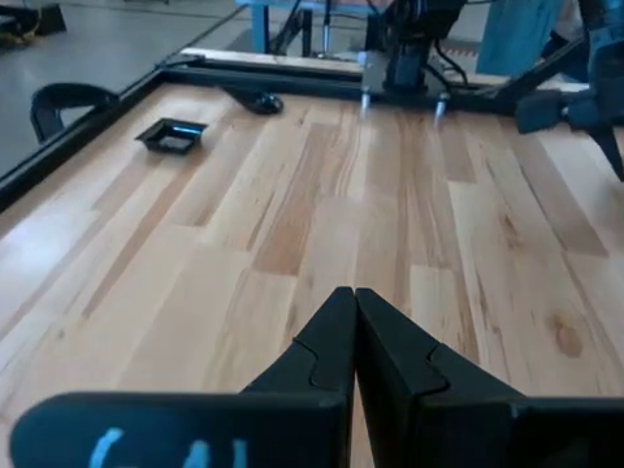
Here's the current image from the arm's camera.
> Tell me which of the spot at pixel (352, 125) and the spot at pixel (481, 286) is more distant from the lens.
The spot at pixel (352, 125).
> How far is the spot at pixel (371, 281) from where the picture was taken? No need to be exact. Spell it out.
Thirty-three centimetres.
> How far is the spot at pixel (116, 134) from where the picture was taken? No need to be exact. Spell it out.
Fifty-one centimetres.
